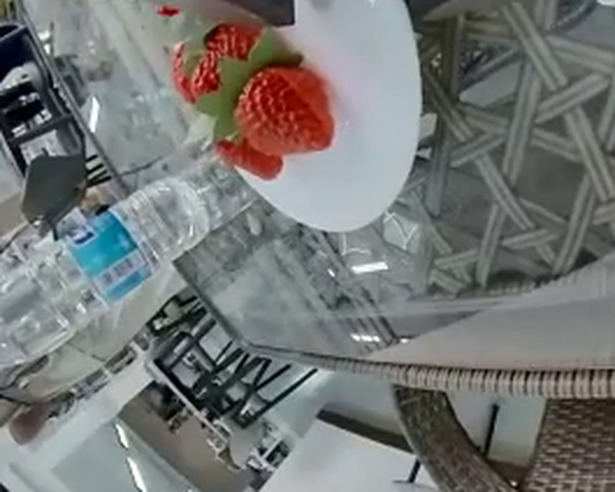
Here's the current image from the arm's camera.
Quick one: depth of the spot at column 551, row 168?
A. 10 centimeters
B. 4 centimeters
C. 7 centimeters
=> A
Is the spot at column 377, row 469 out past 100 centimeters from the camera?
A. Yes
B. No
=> A
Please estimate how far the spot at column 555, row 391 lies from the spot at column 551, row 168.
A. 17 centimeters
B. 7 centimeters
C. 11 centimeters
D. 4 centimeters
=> C
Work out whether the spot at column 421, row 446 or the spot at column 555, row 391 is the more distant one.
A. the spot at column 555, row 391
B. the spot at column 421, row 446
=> B
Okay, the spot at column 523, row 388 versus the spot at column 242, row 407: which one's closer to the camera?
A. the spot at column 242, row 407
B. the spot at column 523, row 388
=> B
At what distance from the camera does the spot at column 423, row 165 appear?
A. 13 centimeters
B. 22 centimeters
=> A
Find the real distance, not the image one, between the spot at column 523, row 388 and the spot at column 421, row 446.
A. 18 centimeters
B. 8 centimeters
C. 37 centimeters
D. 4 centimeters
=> C
